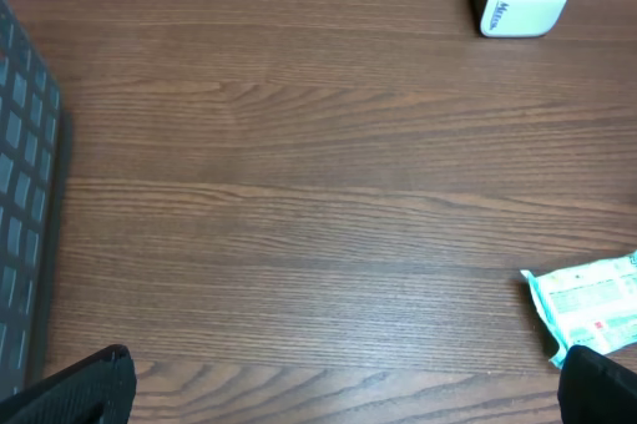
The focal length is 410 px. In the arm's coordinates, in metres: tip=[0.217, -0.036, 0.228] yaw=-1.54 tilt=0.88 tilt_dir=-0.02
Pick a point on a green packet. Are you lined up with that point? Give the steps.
Green packet: at (603, 307)
Spot straight below the gripper: (319, 395)
Offset right in the picture ≈ 0.234 m
Offset up in the picture ≈ 0.067 m
Picture right, in the arm's axes = (cos(yaw), sin(yaw)) = (cos(-1.54), sin(-1.54)) = (0.031, -1.000)
Picture up, in the arm's axes = (-sin(yaw), cos(yaw)) = (1.000, 0.031)
Move = offset right × picture right + offset up × picture up = 0.234 × (0.031, -1.000) + 0.067 × (1.000, 0.031) = (0.074, -0.232) m
Goal = tip + move = (0.217, -0.036) + (0.074, -0.232) = (0.291, -0.268) m
Distance to move = √(0.074² + (-0.232)²) = 0.244 m
Lined up (within 0.02 m)? 0.244 ≥ 0.02, so no
